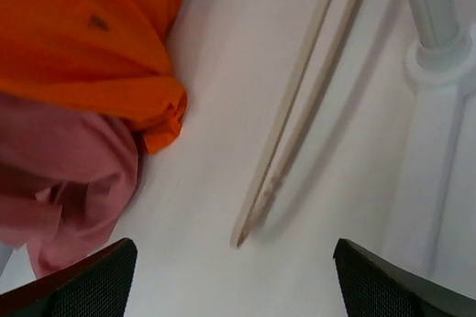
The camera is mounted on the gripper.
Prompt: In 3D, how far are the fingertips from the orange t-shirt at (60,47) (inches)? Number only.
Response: 11.8

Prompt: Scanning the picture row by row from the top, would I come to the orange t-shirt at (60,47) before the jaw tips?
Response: yes

